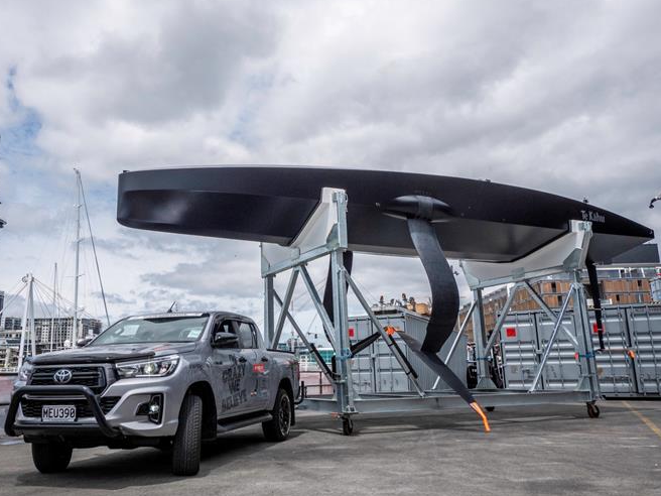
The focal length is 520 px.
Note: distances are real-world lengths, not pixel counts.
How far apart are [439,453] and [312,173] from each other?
5045mm

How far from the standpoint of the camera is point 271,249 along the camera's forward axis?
11445 mm

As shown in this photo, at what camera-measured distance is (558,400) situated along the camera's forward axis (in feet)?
36.5

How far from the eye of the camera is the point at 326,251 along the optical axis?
9.42m

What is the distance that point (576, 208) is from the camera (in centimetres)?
1246

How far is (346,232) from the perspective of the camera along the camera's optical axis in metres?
9.19

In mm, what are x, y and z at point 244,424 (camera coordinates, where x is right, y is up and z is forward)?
(-1138, -2331, 6735)

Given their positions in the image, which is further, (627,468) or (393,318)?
(393,318)

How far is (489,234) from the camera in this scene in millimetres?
12156

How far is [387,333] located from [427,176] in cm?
316

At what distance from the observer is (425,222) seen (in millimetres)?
10372

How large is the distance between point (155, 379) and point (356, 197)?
556cm

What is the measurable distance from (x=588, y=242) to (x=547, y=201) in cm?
171

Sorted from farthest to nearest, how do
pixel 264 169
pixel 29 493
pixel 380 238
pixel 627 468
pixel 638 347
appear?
pixel 638 347 > pixel 380 238 > pixel 264 169 > pixel 627 468 > pixel 29 493

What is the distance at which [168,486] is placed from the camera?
5020mm

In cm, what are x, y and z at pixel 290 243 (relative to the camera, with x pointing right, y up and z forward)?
(-84, 9, 1081)

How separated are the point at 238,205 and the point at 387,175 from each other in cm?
287

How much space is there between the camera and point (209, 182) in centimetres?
876

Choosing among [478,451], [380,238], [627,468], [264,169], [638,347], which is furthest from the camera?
[638,347]

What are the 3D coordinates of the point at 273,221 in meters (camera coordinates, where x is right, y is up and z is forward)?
(-1.09, 0.51, 9.83)

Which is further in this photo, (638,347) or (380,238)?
(638,347)

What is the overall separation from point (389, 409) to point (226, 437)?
9.62ft

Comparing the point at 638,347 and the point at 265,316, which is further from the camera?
the point at 638,347
